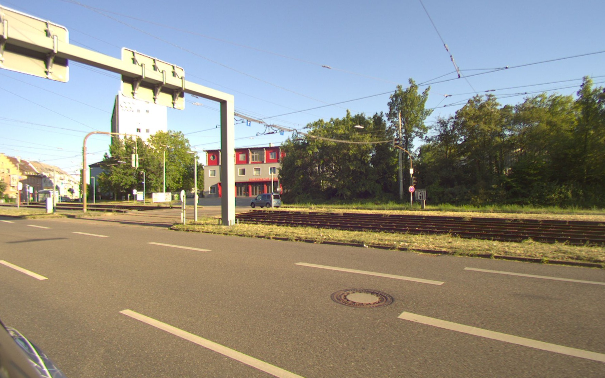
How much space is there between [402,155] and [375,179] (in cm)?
449

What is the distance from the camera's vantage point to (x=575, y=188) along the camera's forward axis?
2966 centimetres

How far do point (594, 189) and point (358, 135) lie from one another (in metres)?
23.4

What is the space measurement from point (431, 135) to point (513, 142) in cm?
1101

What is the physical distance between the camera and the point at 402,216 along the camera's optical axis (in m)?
21.2

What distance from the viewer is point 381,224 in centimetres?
1626

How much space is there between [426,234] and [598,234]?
19.6 feet

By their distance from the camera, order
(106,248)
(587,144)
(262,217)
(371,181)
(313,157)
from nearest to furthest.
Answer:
(106,248) < (262,217) < (587,144) < (371,181) < (313,157)

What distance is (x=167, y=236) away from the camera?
496 inches

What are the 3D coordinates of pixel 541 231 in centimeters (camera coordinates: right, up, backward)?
(972, -166, -1367)

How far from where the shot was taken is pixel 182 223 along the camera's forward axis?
17.3 meters

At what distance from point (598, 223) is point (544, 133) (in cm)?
3021

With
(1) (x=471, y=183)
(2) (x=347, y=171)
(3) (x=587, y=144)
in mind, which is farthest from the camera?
(2) (x=347, y=171)

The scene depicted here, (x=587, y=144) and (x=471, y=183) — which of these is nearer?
(x=587, y=144)

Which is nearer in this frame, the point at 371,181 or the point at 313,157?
the point at 371,181

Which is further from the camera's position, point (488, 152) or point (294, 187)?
point (294, 187)

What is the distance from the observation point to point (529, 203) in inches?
1205

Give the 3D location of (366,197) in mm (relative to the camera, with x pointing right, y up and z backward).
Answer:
(8253, -1111, -43664)

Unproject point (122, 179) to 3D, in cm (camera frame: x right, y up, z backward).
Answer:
(-4189, 219, -7851)

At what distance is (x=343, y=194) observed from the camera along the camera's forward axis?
46503mm

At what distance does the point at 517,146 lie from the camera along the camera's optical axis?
140 feet

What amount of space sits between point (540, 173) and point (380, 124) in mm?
18503

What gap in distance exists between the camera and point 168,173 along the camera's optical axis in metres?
78.7
